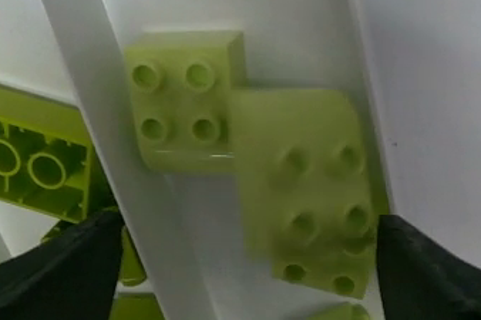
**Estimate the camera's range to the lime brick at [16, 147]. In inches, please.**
7.1 inches.

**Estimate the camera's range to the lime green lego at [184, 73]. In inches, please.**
6.1 inches.

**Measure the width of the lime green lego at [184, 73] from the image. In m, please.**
0.029 metres.

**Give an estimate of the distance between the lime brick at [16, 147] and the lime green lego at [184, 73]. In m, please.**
0.065 metres.

